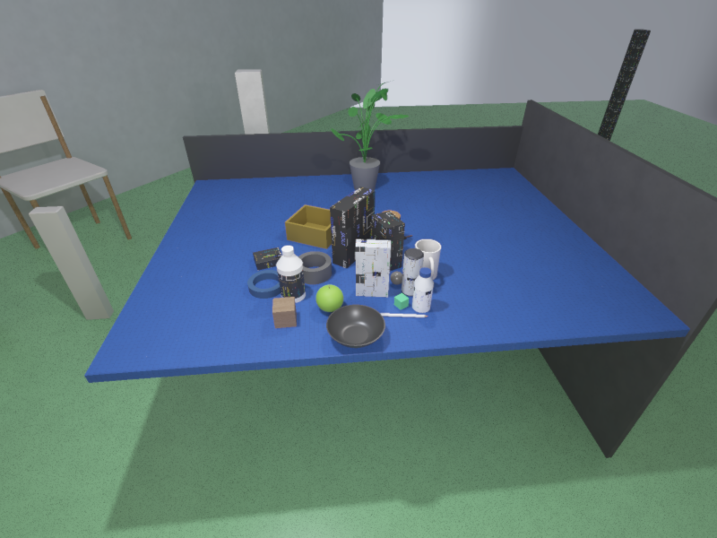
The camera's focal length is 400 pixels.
Question: What is the distance between the camera and the box seen at (266, 258)?
(A) 0.71 m
(B) 1.24 m
(C) 0.40 m
Answer: B

Question: What's the distance to the bin seen at (307, 232) from the camera position?
(A) 1.33 m
(B) 2.08 m
Answer: A

Question: Estimate the distance that separates the box seen at (266, 258) and the bin seen at (307, 232).
(A) 0.35 m
(B) 0.17 m
(C) 0.12 m
(D) 0.24 m
Answer: B

Question: distance from camera to the spot at (518, 223)?
(A) 1.47 m
(B) 3.08 m
Answer: A

Question: i need the depth for the spot at (333, 194)
(A) 1.10 m
(B) 1.68 m
Answer: B

Question: In this picture, how far from the camera is the spot at (609, 294)?
(A) 1.14 m
(B) 1.96 m
(C) 3.37 m
(D) 5.80 m
Answer: A

